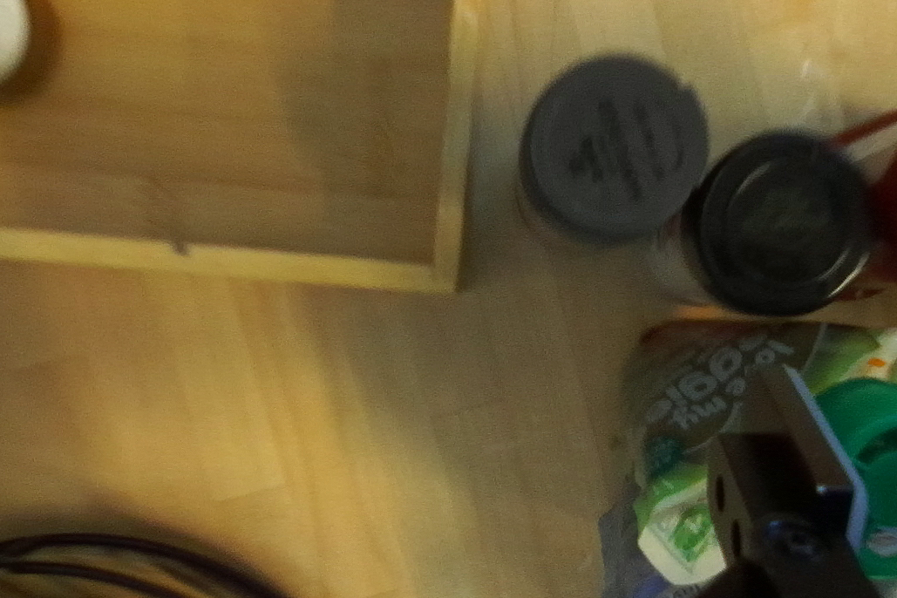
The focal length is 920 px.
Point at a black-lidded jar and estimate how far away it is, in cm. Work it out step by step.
Position in the image: (781, 225)
Edges: (714, 300), (845, 156)
Size in the image = sqrt((845 - 714)**2 + (300 - 156)**2) = 195 px
Actual size ~ 4.6 cm
Distance = focal length * actual size / size in the image = 920 * 4.6 / 195 = 21.7 cm
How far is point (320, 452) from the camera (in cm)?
33.3
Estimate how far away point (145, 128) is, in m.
0.31
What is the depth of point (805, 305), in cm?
22.4
